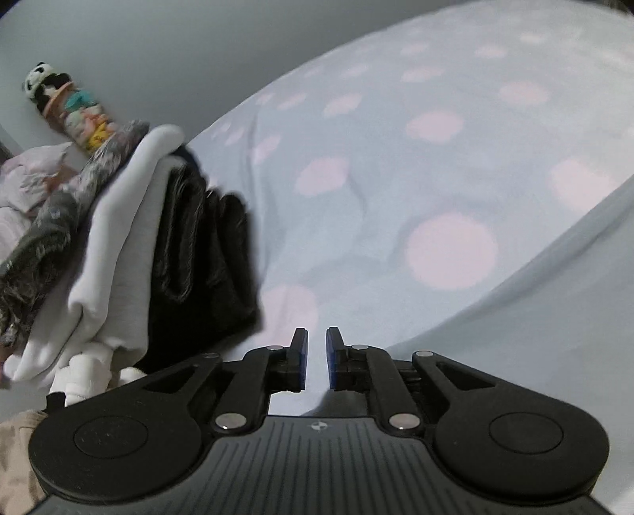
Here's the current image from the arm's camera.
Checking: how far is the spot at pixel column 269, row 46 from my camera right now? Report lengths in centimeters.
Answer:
119.7 cm
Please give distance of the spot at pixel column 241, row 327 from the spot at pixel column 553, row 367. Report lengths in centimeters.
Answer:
25.0 cm
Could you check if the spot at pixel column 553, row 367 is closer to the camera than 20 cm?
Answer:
Yes
